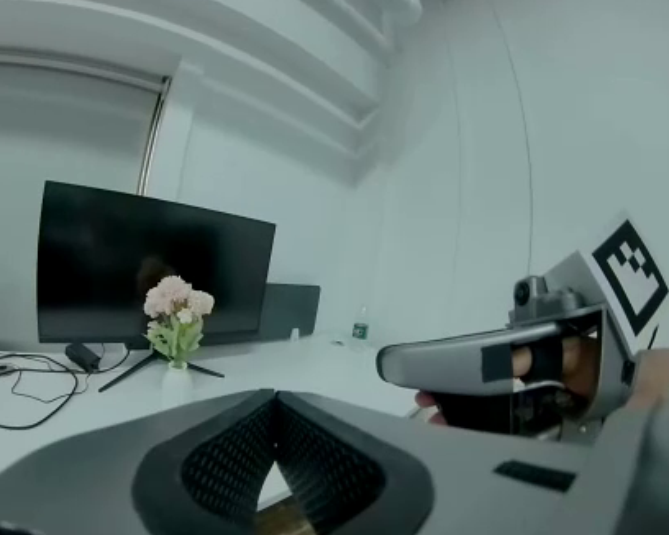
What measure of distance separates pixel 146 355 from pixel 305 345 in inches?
24.53

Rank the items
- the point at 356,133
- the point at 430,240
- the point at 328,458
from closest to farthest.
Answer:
the point at 328,458
the point at 430,240
the point at 356,133

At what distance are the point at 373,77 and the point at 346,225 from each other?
0.88m

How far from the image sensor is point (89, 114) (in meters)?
0.53

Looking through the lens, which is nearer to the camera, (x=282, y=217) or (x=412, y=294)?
(x=282, y=217)

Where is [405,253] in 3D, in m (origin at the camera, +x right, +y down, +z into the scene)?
(0.349, -0.068, 1.228)

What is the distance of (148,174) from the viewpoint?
2.039 ft

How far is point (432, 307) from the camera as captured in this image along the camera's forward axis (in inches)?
44.97

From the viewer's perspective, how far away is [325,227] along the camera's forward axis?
1233 mm

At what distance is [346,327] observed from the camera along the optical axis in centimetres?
138.2

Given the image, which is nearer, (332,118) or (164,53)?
(164,53)

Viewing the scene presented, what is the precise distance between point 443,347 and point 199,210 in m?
0.61

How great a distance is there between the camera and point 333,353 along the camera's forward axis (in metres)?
0.99

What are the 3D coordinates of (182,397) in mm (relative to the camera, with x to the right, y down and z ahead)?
(-278, 254, 376)

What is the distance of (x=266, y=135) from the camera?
92.9cm

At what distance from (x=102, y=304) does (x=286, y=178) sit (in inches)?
33.40

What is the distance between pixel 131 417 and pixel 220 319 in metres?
0.35

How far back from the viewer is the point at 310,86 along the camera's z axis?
1080 mm

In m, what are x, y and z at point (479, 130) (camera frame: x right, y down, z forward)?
(0.700, -0.626, 1.050)

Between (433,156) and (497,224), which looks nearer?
(497,224)

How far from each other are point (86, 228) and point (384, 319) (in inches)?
48.75

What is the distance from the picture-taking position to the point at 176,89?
2.035ft

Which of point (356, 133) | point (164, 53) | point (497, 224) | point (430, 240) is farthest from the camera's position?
point (356, 133)
